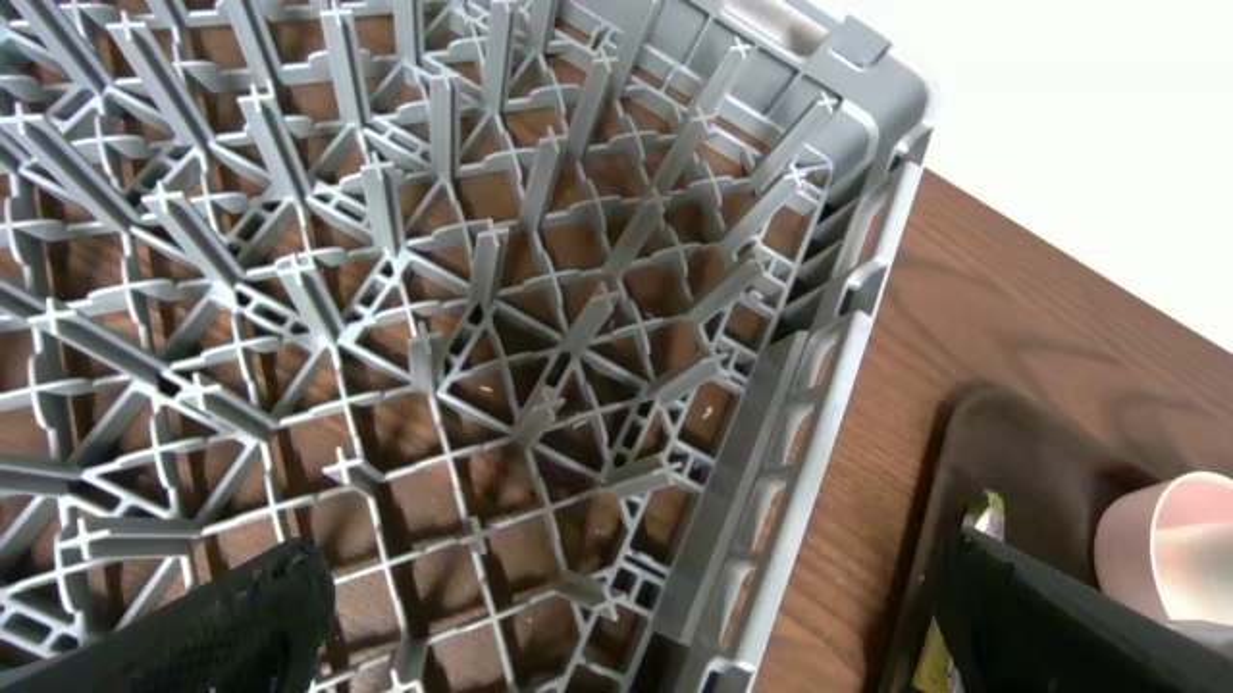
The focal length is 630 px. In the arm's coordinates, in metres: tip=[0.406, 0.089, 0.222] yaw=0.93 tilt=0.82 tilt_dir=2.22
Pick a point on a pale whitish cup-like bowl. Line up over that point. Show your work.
Pale whitish cup-like bowl: at (1187, 501)
Going straight down, the gripper lands at: (484, 556)
Offset right in the picture ≈ 0.407 m
Offset up in the picture ≈ 0.034 m
Picture right, in the arm's axes = (cos(yaw), sin(yaw)) = (cos(0.93), sin(0.93)) = (0.598, 0.802)
Picture up, in the arm's axes = (-sin(yaw), cos(yaw)) = (-0.802, 0.598)
Move = offset right * picture right + offset up * picture up = 0.407 * (0.598, 0.802) + 0.034 * (-0.802, 0.598) = (0.216, 0.347) m
Target = tip + move = (0.406, 0.089) + (0.216, 0.347) = (0.622, 0.436) m
Length of the move = sqrt(0.216^2 + 0.347^2) = 0.409 m
Lined up already (within 0.02 m)? 0.409 >= 0.02, so no
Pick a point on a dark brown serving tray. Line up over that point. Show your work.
Dark brown serving tray: at (1016, 453)
Going straight down, the gripper lands at: (484, 556)
Offset right in the picture ≈ 0.331 m
Offset up in the picture ≈ 0.066 m
Picture right, in the arm's axes = (cos(yaw), sin(yaw)) = (cos(0.93), sin(0.93)) = (0.598, 0.802)
Picture up, in the arm's axes = (-sin(yaw), cos(yaw)) = (-0.802, 0.598)
Move = offset right * picture right + offset up * picture up = 0.331 * (0.598, 0.802) + 0.066 * (-0.802, 0.598) = (0.145, 0.305) m
Target = tip + move = (0.406, 0.089) + (0.145, 0.305) = (0.551, 0.394) m
Length of the move = sqrt(0.145^2 + 0.305^2) = 0.338 m
Lined up already (within 0.02 m)? 0.338 >= 0.02, so no
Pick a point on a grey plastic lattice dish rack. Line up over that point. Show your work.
Grey plastic lattice dish rack: at (451, 253)
Going straight down, the gripper lands at: (484, 556)
Offset right in the picture ≈ -0.029 m
Offset up in the picture ≈ 0.153 m
Picture right, in the arm's axes = (cos(yaw), sin(yaw)) = (cos(0.93), sin(0.93)) = (0.598, 0.802)
Picture up, in the arm's axes = (-sin(yaw), cos(yaw)) = (-0.802, 0.598)
Move = offset right * picture right + offset up * picture up = -0.029 * (0.598, 0.802) + 0.153 * (-0.802, 0.598) = (-0.140, 0.068) m
Target = tip + move = (0.406, 0.089) + (-0.140, 0.068) = (0.266, 0.157) m
Length of the move = sqrt((-0.140)^2 + 0.068^2) = 0.156 m
Lined up already (within 0.02 m)? 0.156 >= 0.02, so no
